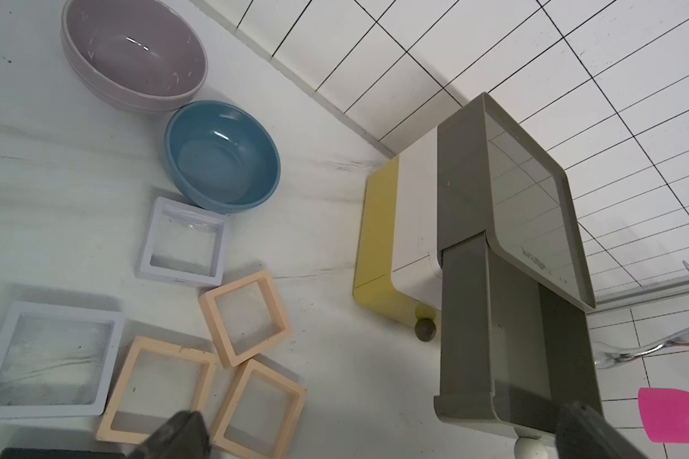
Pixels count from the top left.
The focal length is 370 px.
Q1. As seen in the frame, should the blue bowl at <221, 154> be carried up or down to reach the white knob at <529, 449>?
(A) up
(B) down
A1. B

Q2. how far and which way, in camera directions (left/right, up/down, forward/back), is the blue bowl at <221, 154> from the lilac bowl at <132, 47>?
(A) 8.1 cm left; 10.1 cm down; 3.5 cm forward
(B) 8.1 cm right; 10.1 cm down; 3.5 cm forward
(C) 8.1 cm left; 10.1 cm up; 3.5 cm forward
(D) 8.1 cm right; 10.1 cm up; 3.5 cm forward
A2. B

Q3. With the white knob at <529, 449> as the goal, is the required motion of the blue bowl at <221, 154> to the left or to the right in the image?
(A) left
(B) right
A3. B

